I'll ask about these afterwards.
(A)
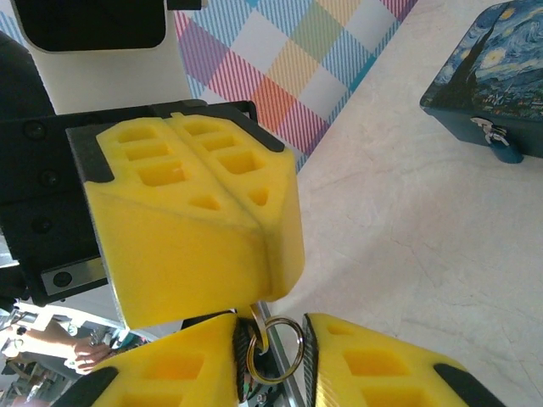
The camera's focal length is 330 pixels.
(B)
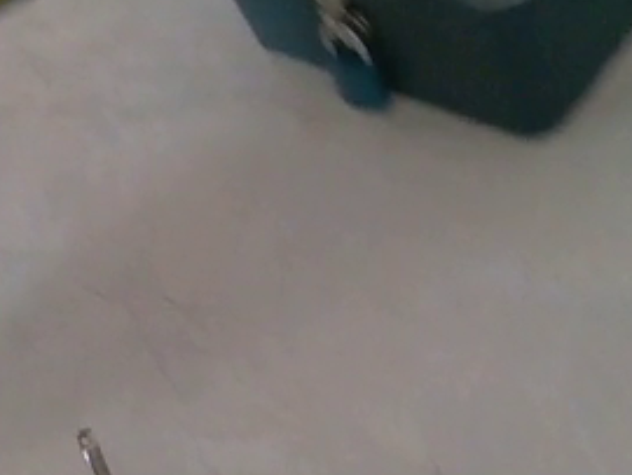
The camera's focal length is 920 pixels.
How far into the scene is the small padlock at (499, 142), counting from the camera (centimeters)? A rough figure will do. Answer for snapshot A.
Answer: 33
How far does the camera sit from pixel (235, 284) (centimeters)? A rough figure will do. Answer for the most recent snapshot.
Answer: 39
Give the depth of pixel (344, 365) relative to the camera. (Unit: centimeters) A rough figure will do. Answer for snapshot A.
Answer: 7
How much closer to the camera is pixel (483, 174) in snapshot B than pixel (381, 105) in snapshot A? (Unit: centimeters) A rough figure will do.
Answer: 20
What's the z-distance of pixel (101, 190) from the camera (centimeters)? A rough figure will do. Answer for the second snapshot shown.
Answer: 46
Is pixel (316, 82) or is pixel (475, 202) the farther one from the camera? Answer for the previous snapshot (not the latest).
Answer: pixel (316, 82)
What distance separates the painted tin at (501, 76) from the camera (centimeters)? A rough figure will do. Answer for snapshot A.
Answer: 31
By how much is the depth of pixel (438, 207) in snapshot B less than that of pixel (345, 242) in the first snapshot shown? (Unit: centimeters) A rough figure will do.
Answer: 12
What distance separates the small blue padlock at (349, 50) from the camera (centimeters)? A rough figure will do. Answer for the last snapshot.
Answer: 40
